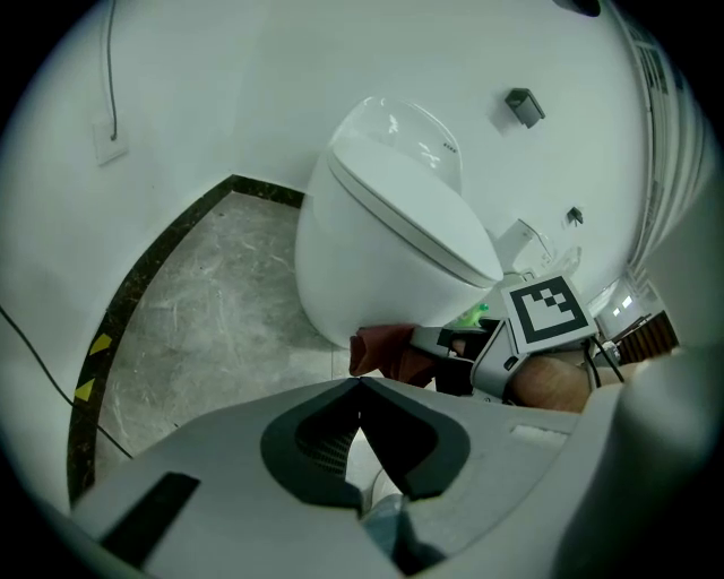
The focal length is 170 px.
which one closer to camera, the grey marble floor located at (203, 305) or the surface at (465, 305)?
The surface at (465, 305).
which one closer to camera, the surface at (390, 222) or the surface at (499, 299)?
The surface at (390, 222).
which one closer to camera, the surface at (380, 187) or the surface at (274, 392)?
The surface at (380, 187).
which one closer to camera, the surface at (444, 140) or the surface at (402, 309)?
The surface at (402, 309).
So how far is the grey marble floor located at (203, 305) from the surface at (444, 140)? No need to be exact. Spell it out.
Eight hundred fifty-nine millimetres.
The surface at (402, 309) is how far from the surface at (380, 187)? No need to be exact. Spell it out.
One hundred forty-three millimetres.
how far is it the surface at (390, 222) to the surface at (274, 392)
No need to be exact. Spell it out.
Four hundred thirty-four millimetres.
